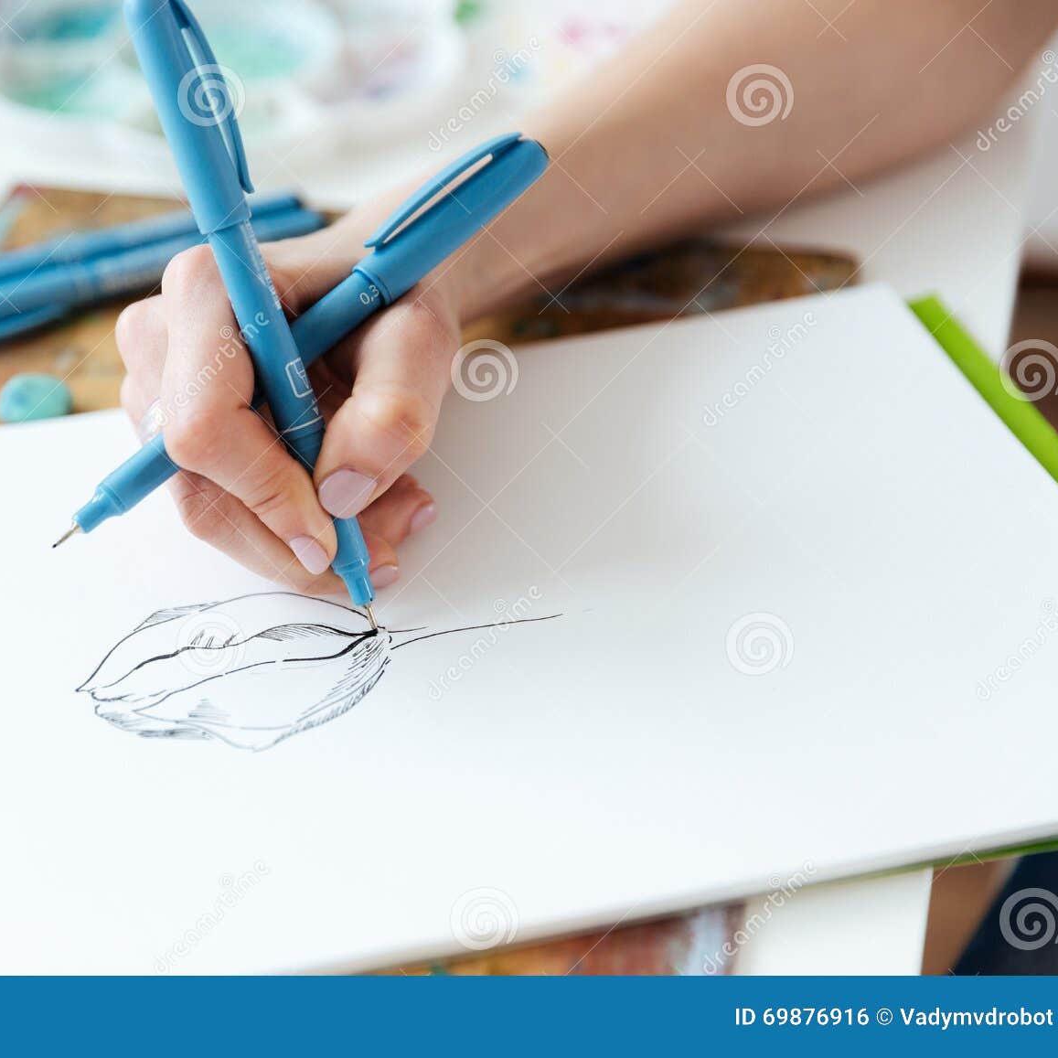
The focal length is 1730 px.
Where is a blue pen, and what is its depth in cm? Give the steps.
Location: (363, 287)
Edges: (60, 541), (535, 143)
Apparent size = √((535 - 60)² + (541 - 143)²) = 620 px
Actual size ≈ 13.9 cm
Depth = focal length × actual size / apparent size = 1730 × 13.9 / 620 = 38.8 cm
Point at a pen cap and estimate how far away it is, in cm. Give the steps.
Location: (450, 211)
Edges: (369, 280), (535, 141)
Apparent size = √((535 - 369)² + (280 - 141)²) = 217 px
Actual size ≈ 4.8 cm
Depth = focal length × actual size / apparent size = 1730 × 4.8 / 217 = 38.3 cm
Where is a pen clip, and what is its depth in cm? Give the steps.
Location: (440, 187)
Edges: (365, 245), (518, 132)
Apparent size = √((518 - 365)² + (245 - 132)²) = 190 px
Actual size ≈ 4.2 cm
Depth = focal length × actual size / apparent size = 1730 × 4.2 / 190 = 38.2 cm
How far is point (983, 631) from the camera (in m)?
0.374
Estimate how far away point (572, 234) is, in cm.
47.3
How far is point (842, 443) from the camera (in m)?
0.421
